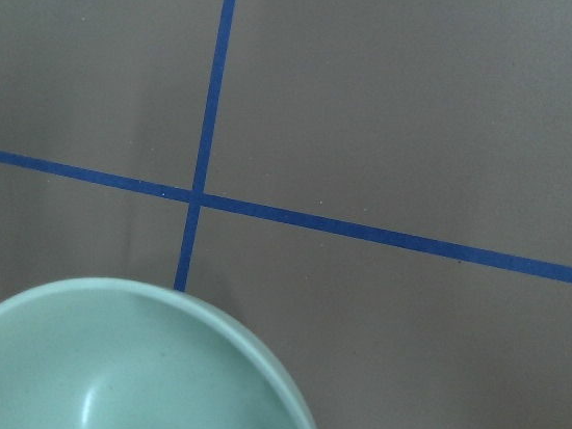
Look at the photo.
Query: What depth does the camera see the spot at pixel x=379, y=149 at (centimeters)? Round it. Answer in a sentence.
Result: The estimated depth of the spot at pixel x=379, y=149 from the camera is 34 cm.
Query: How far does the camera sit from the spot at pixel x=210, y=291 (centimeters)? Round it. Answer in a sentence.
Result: The distance from the camera to the spot at pixel x=210, y=291 is 37 cm.
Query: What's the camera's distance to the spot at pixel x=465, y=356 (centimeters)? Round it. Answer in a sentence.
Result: The spot at pixel x=465, y=356 appears at a camera distance of 32 cm.
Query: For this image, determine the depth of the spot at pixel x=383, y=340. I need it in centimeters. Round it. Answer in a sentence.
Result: In camera coordinates, the spot at pixel x=383, y=340 has a depth of 34 cm.
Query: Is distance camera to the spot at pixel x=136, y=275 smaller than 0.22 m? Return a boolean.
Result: False
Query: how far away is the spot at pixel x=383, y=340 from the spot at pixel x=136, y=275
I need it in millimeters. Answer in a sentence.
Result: The segment joining the spot at pixel x=136, y=275 and the spot at pixel x=383, y=340 has a length of 201 mm.
